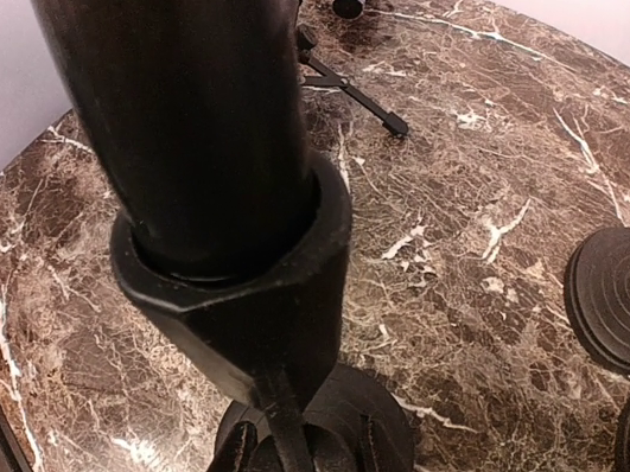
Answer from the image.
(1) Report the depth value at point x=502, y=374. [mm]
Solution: 226 mm.
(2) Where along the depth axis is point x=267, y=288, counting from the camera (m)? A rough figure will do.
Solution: 0.06 m.
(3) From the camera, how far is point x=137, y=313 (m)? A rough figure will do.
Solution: 0.28 m.
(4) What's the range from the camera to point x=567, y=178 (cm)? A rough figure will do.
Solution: 29 cm.
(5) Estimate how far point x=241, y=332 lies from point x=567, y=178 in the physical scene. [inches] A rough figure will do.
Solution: 13 in.
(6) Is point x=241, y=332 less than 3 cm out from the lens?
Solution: No.
